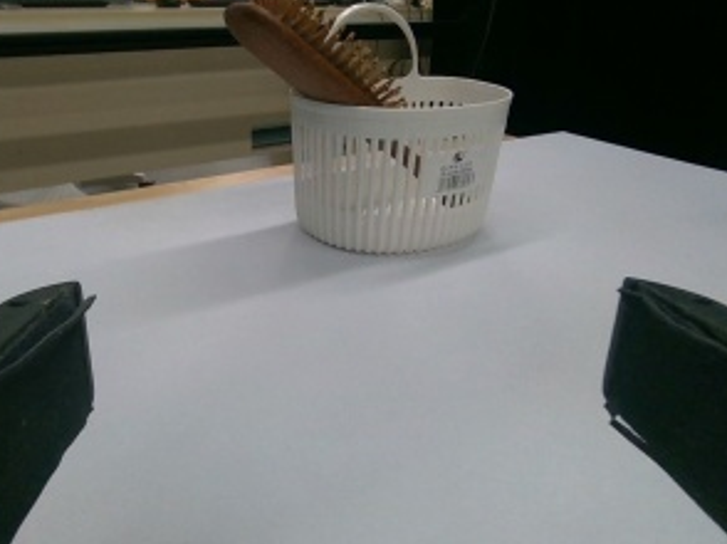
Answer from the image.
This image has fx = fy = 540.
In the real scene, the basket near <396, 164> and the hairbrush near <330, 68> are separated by 0.07 metres, point to point.
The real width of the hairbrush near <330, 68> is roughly 0.04 metres.
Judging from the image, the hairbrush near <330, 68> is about 0.10 metres long.
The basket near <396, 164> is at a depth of 0.34 metres.
